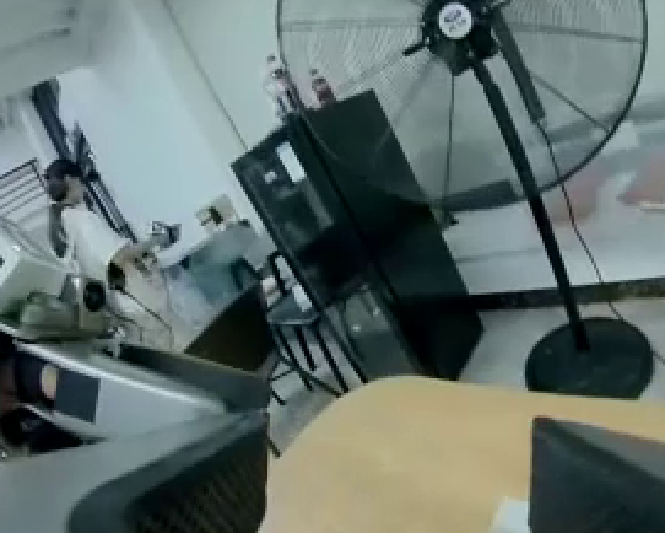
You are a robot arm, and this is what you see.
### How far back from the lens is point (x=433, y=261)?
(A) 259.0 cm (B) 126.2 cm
(B) 126.2 cm

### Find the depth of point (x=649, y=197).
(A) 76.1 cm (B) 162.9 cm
(A) 76.1 cm

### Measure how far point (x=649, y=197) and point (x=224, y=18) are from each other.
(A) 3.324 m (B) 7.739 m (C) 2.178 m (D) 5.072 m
(C) 2.178 m

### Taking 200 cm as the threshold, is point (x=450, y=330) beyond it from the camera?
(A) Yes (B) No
(B) No

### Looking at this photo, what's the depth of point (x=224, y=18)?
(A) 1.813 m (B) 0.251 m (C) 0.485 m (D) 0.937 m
(A) 1.813 m

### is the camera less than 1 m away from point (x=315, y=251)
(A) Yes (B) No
(B) No

